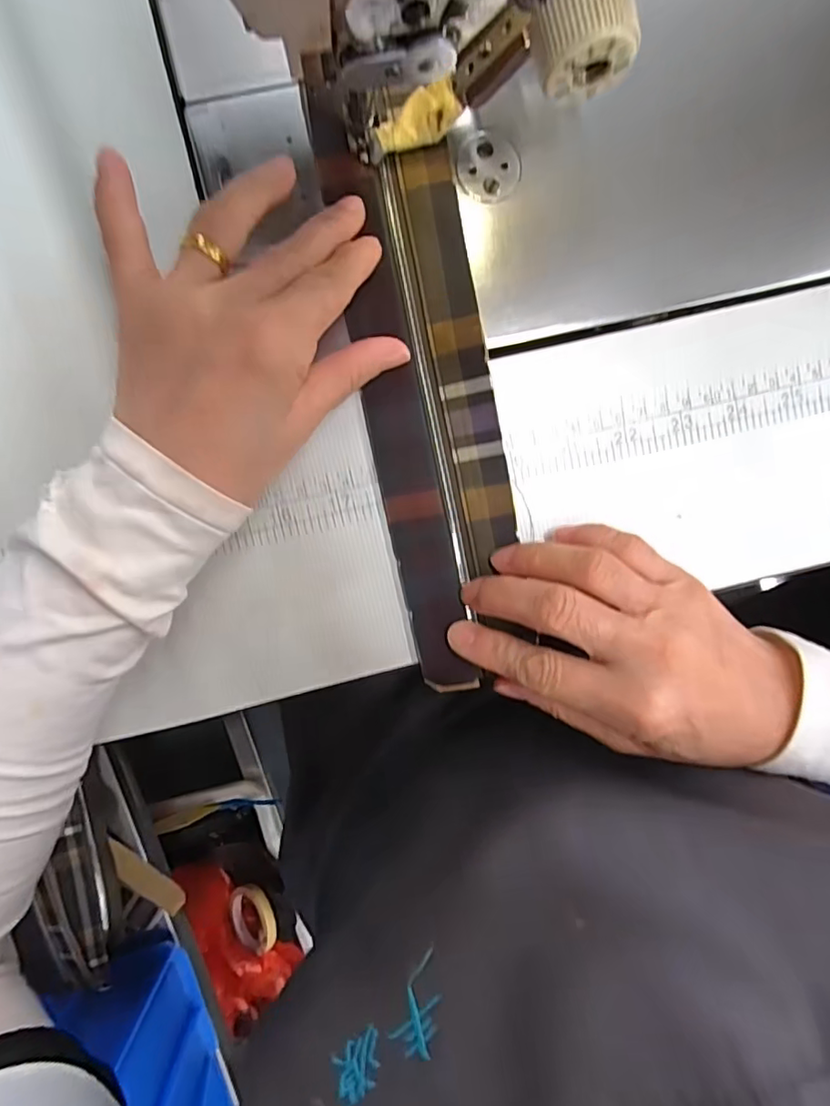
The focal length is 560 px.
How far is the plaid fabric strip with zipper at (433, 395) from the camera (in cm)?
23.2
